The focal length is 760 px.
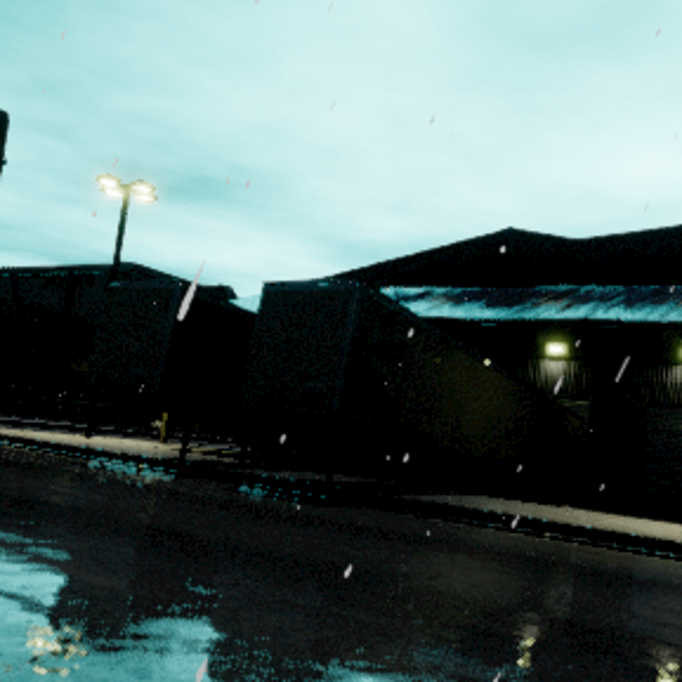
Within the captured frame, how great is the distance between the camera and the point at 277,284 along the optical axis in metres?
16.9

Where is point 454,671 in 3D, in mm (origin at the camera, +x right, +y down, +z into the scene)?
(733, 2098, 4631)

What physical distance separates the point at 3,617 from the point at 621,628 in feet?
16.0

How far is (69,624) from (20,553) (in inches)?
97.4

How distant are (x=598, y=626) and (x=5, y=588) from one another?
15.7 ft

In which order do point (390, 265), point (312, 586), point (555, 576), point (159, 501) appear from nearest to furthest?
1. point (312, 586)
2. point (555, 576)
3. point (159, 501)
4. point (390, 265)

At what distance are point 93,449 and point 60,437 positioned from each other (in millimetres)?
6183

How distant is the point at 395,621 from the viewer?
581 cm

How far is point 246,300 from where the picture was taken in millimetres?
34285

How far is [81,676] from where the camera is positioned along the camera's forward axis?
13.1ft

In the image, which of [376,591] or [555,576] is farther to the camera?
[555,576]

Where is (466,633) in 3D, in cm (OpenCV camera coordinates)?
(98, 226, 564)

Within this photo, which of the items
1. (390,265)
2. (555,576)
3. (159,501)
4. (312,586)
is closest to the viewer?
(312,586)

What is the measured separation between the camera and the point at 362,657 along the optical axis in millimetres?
4764

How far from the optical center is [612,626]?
21.0 ft

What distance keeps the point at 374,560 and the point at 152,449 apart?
1859cm

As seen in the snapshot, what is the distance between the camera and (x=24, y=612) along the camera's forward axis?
5112mm

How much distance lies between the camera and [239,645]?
4.79 m

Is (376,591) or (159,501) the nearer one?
(376,591)

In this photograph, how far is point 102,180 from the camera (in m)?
29.7

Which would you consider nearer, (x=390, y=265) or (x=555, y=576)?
(x=555, y=576)

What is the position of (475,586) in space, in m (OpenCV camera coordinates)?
(1.44, 2.59, 7.71)

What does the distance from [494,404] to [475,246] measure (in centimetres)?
1215
